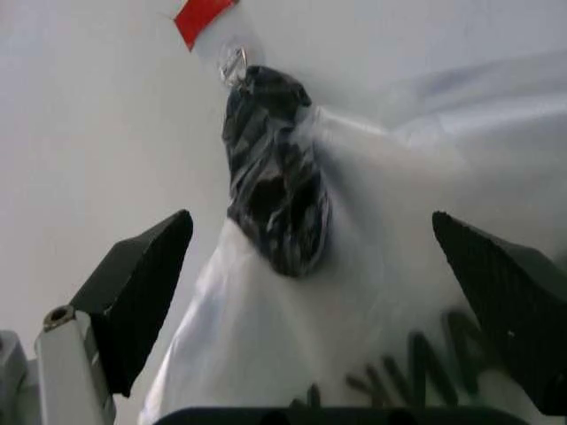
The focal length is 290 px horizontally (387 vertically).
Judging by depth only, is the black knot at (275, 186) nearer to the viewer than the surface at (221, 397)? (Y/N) Y.
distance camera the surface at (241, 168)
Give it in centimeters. The surface at (241, 168) sits about 18.6 centimeters away.
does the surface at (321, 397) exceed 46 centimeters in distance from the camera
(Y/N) N.
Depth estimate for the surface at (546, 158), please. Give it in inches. Looks like 4.3 inches.
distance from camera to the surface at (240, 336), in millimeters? Maybe 202 millimeters.
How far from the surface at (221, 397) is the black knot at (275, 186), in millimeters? Straight line: 120 millimeters.
